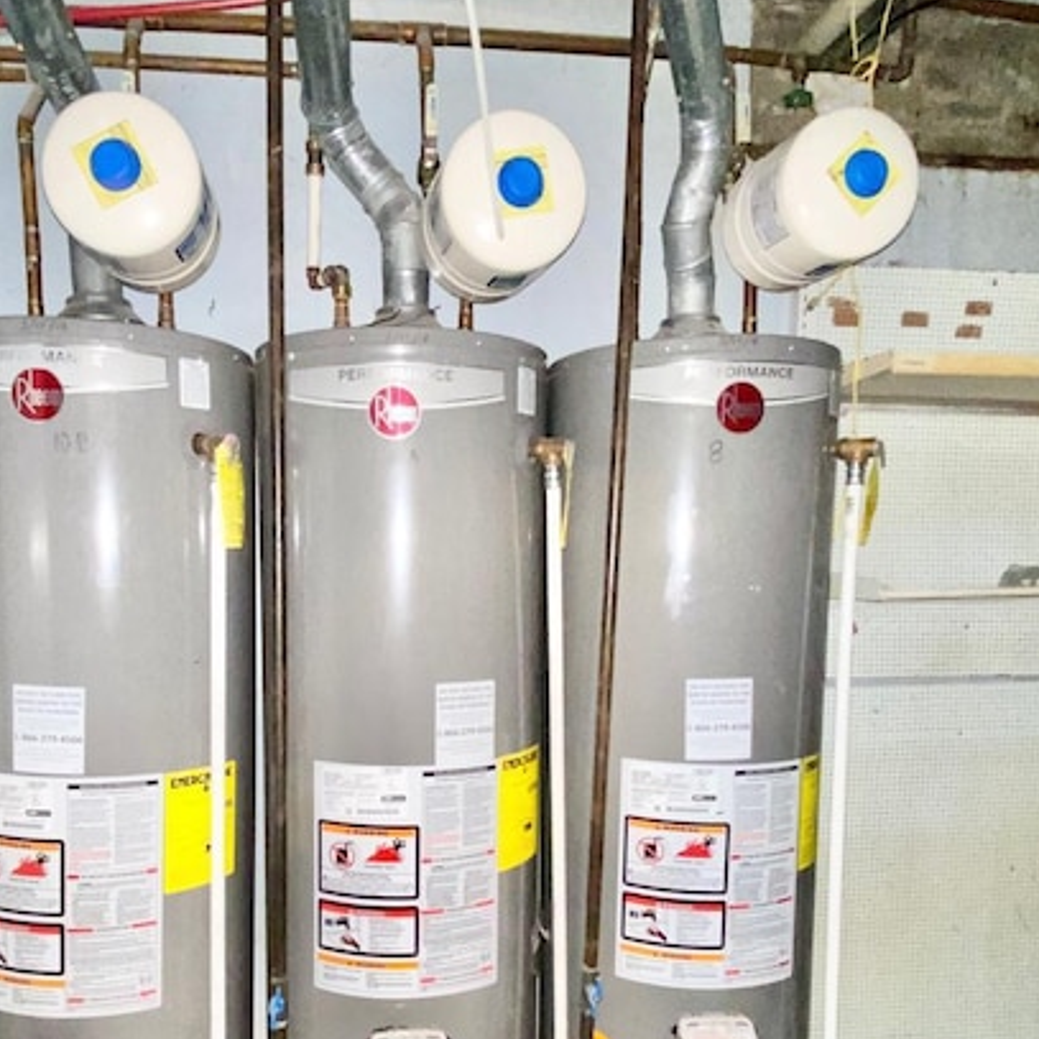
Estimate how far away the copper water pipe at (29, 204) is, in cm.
154.6
